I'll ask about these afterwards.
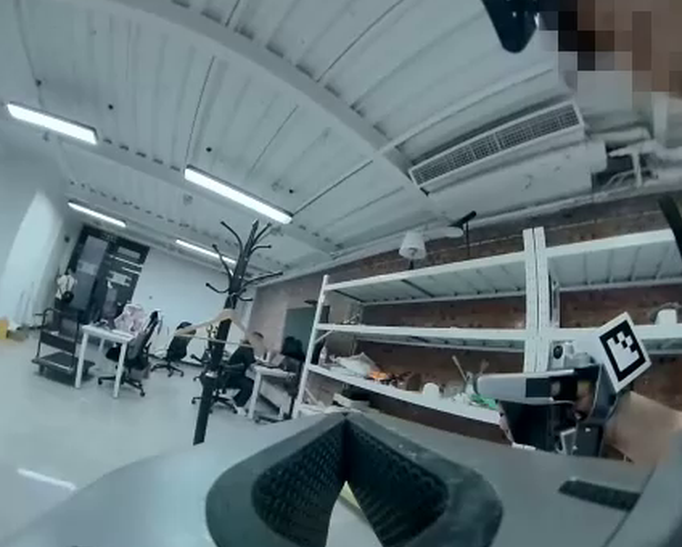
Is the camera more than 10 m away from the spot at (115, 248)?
No
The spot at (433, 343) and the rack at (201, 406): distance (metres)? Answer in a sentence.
The spot at (433, 343) and the rack at (201, 406) are 1.85 m apart.
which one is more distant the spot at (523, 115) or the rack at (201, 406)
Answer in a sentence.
Of the pair the spot at (523, 115) and the rack at (201, 406), the one farther out is the spot at (523, 115).
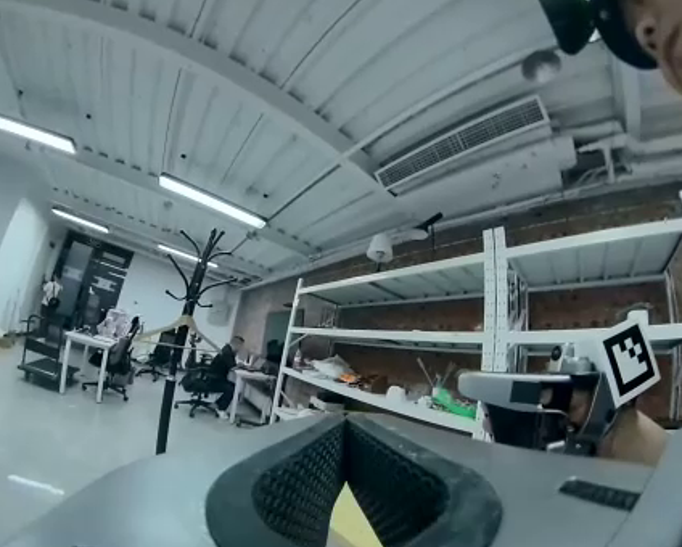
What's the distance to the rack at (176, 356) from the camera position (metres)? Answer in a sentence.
The camera is separated from the rack at (176, 356) by 0.96 m.
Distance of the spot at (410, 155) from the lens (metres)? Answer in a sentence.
The range from the camera to the spot at (410, 155) is 1.68 m.
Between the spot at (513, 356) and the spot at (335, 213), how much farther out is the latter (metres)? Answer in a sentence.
Seen from the camera, the spot at (335, 213) lies further off than the spot at (513, 356) by about 1.90 m.
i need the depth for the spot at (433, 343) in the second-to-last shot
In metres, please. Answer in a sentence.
The photo places the spot at (433, 343) in the second-to-last shot at a depth of 2.04 m.
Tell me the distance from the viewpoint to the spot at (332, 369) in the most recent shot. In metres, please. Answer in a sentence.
Measured from the camera, the spot at (332, 369) in the most recent shot is 2.12 m away.
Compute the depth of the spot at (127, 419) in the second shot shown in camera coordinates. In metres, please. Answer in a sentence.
Along the camera's viewing axis, the spot at (127, 419) in the second shot shown is 1.94 m out.
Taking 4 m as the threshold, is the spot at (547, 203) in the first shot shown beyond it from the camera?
No
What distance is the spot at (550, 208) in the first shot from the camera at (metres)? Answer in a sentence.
The z-distance from the camera to the spot at (550, 208) in the first shot is 1.57 m.
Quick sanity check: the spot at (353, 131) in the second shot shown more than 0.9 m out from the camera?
Yes
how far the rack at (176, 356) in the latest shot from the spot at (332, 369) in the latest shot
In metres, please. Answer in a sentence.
A straight line from the rack at (176, 356) in the latest shot to the spot at (332, 369) in the latest shot would be 1.44 m long.
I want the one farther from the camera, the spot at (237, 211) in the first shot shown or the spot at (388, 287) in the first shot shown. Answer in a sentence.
Between the spot at (237, 211) in the first shot shown and the spot at (388, 287) in the first shot shown, the object deeper in the scene is the spot at (237, 211) in the first shot shown.
